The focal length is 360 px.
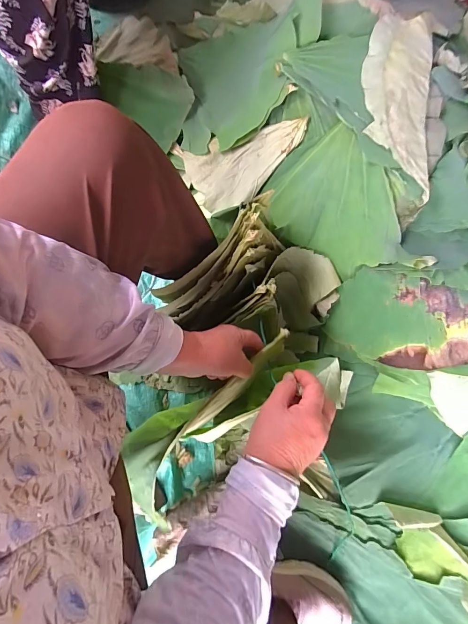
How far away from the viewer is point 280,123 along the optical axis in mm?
654

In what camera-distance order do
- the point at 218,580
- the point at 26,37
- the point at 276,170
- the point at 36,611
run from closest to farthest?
the point at 36,611 < the point at 218,580 < the point at 26,37 < the point at 276,170

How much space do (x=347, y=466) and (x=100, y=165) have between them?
522 millimetres

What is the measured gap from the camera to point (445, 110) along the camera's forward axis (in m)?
0.692

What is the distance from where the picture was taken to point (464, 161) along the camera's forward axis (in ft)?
2.247

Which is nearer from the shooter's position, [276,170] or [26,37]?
[26,37]

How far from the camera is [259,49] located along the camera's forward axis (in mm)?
695

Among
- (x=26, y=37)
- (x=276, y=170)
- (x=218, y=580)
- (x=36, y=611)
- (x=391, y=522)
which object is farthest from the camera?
(x=276, y=170)

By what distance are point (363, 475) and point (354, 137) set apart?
1.798 ft

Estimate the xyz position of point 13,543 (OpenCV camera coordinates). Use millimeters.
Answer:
(-94, 98, 154)

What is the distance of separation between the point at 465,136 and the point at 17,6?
0.766m

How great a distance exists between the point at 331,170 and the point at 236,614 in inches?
23.71

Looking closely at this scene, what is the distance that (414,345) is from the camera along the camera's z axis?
0.577 metres

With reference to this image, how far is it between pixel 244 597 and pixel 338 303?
446 mm

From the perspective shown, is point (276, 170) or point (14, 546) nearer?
point (14, 546)

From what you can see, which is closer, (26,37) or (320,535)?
(26,37)

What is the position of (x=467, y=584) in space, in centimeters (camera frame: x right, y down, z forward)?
(33.5, 39.1, 54.0)

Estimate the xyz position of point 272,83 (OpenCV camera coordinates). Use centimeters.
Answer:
(7.3, -43.4, 65.4)

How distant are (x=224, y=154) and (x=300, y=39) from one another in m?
0.246

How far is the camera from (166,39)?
2.691 ft

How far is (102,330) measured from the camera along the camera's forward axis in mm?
306

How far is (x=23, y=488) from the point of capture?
0.609ft

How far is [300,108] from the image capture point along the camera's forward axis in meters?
0.662
